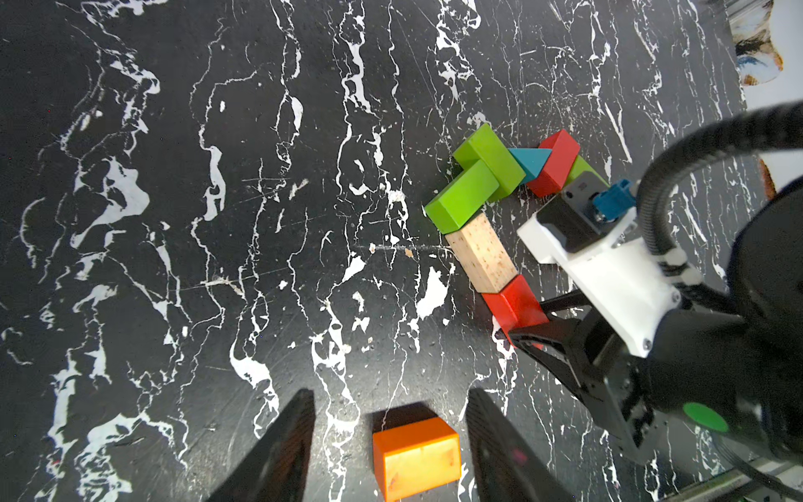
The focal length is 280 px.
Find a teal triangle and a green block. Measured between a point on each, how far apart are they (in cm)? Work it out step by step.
Teal triangle: at (530, 163), depth ≈ 26.4 cm
Green block: at (499, 173), depth ≈ 25.0 cm
Offset in the image plane ≈ 3.6 cm
Depth offset = 26.4 - 25.0 = 1.4 cm
Straight-line distance = sqrt(offset in the image plane^2 + depth offset^2) = sqrt(3.6^2 + 1.4^2) = 3.9 cm
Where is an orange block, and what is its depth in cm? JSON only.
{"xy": [415, 457], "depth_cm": 19.3}
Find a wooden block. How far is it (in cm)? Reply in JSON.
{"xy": [482, 254], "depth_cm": 23.5}
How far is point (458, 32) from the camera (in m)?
0.296
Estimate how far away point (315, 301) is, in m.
0.215
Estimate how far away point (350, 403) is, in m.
0.213
